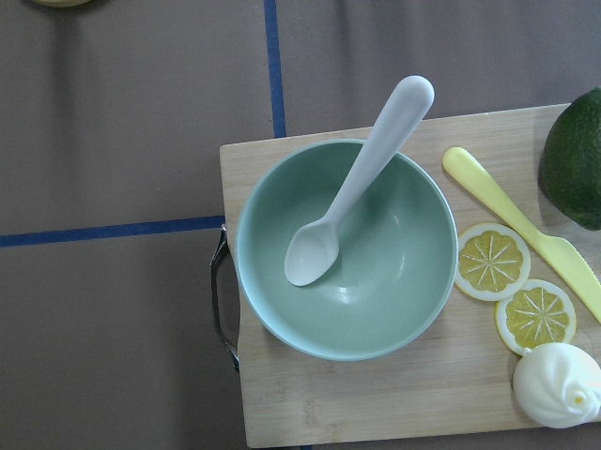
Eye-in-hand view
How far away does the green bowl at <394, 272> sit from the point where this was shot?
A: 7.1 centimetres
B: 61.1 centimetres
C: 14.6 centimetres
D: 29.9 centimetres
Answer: D: 29.9 centimetres
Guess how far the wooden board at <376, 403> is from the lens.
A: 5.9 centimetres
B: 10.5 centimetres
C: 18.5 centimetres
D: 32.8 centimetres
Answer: D: 32.8 centimetres
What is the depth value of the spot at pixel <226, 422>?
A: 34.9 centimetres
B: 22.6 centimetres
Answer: A: 34.9 centimetres
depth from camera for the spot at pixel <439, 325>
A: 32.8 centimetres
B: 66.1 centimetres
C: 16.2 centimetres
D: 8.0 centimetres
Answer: A: 32.8 centimetres
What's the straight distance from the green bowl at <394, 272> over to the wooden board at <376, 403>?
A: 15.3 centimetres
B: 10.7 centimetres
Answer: B: 10.7 centimetres
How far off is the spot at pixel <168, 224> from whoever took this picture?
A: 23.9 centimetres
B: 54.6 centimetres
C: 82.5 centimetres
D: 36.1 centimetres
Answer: D: 36.1 centimetres
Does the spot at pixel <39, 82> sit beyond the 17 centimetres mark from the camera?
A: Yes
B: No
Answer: A: Yes
